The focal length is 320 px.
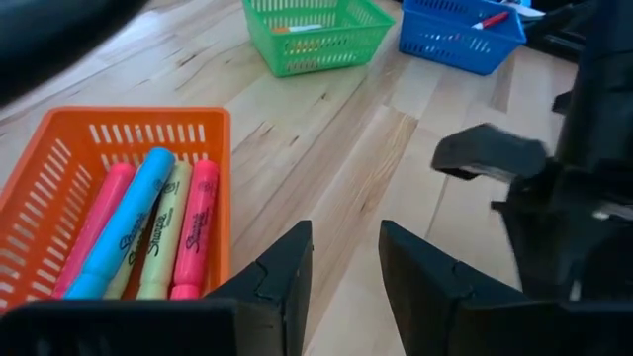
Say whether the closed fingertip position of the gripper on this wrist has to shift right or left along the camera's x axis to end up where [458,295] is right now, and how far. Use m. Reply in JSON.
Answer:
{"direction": "right", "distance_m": 0.016}

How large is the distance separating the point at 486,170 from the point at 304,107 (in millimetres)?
215

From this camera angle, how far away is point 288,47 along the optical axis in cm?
32.5

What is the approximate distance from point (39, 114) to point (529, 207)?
37.2cm

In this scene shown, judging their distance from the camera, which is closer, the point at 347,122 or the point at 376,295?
the point at 376,295

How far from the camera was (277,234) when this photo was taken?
233mm

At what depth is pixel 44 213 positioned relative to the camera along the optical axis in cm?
18.2

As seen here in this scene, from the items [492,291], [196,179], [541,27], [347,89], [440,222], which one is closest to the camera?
[492,291]

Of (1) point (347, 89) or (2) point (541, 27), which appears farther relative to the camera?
(2) point (541, 27)

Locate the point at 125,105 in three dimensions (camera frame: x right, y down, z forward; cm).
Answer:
(-17.9, -7.0, 29.5)

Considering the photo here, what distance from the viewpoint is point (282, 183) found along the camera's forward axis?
0.864 ft

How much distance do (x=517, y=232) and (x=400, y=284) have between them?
132 millimetres

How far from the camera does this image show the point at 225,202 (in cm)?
17.8

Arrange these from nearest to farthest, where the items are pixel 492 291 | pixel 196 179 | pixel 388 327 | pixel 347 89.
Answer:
pixel 492 291 → pixel 388 327 → pixel 196 179 → pixel 347 89

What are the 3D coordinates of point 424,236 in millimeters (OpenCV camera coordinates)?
(83, 43, 250)

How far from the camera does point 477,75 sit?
0.422m

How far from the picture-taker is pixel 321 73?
0.372 metres

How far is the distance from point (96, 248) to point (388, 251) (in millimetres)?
161

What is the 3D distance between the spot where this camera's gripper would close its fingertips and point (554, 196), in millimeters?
109

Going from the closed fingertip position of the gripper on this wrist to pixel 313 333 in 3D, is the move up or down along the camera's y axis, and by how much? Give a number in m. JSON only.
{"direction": "down", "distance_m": 0.074}

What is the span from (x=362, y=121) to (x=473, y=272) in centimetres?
27.1

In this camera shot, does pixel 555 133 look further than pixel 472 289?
Yes

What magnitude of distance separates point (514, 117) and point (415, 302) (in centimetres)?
37.5

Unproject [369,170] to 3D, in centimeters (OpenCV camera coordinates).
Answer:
(4.5, -0.9, 28.6)

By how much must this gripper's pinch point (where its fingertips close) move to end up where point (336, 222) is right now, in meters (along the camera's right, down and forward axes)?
(0.004, 0.012, 0.137)

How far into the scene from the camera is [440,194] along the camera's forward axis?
0.918ft

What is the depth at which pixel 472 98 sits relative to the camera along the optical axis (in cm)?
38.5
